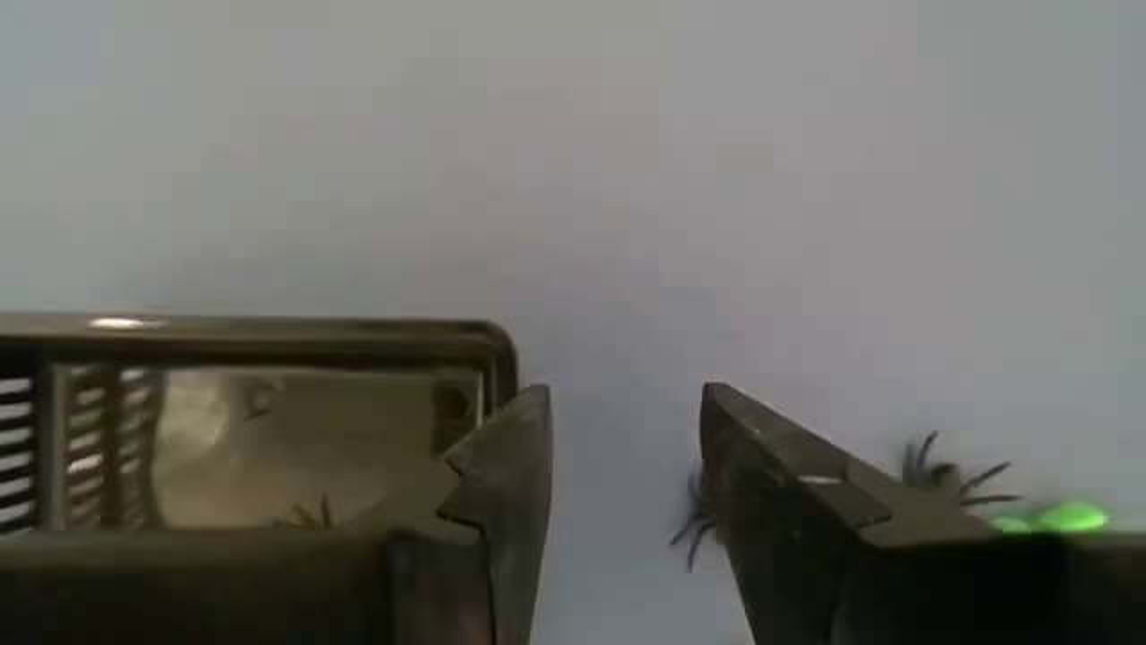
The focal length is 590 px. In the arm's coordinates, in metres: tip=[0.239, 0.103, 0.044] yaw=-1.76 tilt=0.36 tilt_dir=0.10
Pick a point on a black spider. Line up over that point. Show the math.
Black spider: at (937, 477)
Where the gripper would land: (630, 388)
Offset right in the image ~ 0.081 m
Offset up in the image ~ -0.022 m
Image right, in the arm's axes = (cos(yaw), sin(yaw)) = (cos(-1.76), sin(-1.76)) = (-0.188, -0.982)
Image up, in the arm's axes = (-sin(yaw), cos(yaw)) = (0.982, -0.188)
Move = offset right * image right + offset up * image up = 0.081 * (-0.188, -0.982) + (-0.022) * (0.982, -0.188) = (-0.037, -0.075) m
Target = tip + move = (0.239, 0.103) + (-0.037, -0.075) = (0.202, 0.028) m
Distance to move = sqrt((-0.037)**2 + (-0.075)**2) = 0.084 m
Lined up already (within 0.02 m)? 0.084 >= 0.02, so no
